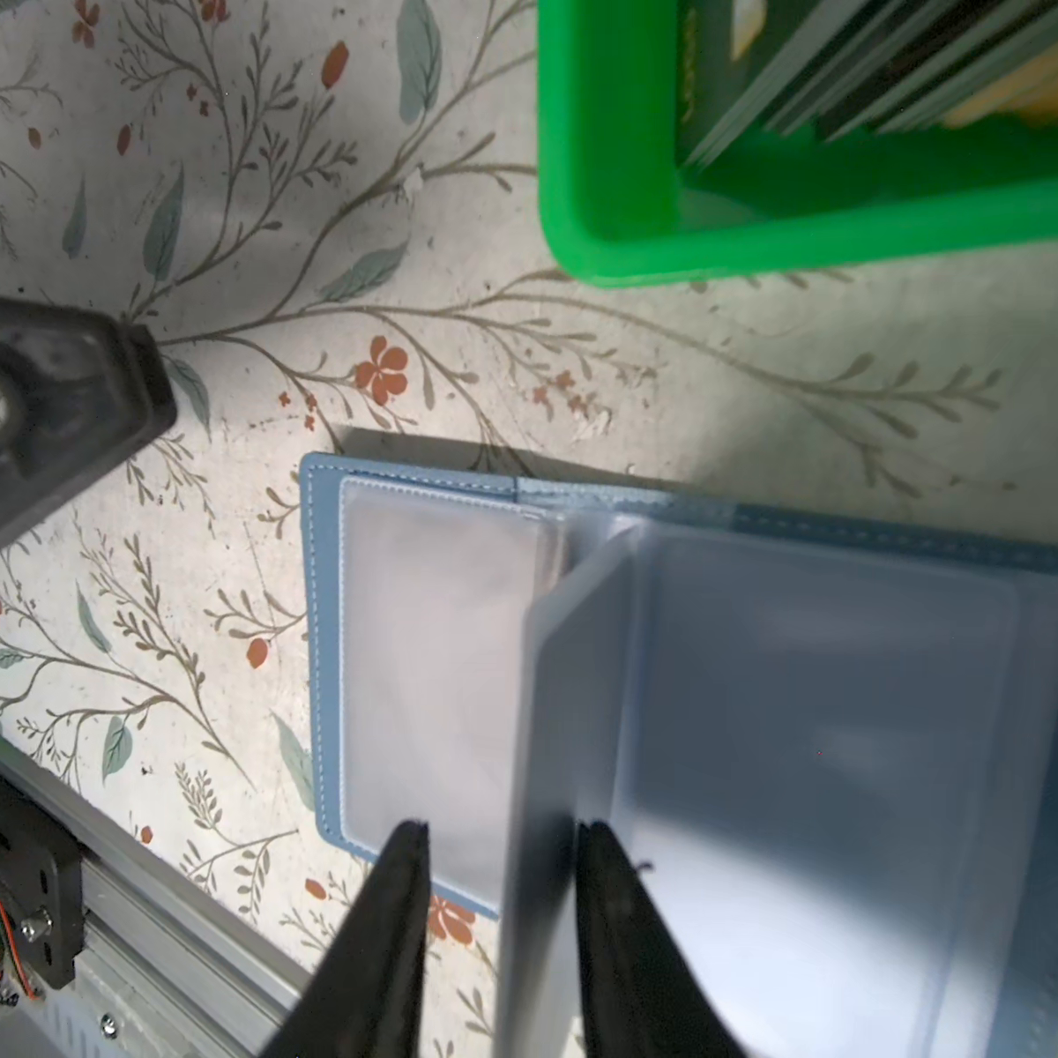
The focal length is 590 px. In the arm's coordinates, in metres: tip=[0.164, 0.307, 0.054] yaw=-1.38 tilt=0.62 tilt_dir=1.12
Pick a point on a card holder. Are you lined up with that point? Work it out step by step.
Card holder: pixel (319, 641)
Going straight down, the gripper lands at: (593, 739)
Offset right in the image ≈ -0.073 m
Offset up in the image ≈ 0.013 m
Image right, in the arm's axes = (cos(yaw), sin(yaw)) = (cos(-1.38), sin(-1.38)) = (0.190, -0.982)
Image up, in the arm's axes = (-sin(yaw), cos(yaw)) = (0.982, 0.190)
Move = offset right · image right + offset up · image up = -0.073 · (0.190, -0.982) + 0.013 · (0.982, 0.190) = (-0.001, 0.074) m
Goal = tip + move = (0.164, 0.307) + (-0.001, 0.074) = (0.163, 0.381) m
Length of the move = √((-0.001)² + 0.074²) = 0.074 m
Lined up (within 0.02 m)? 0.074 ≥ 0.02, so no
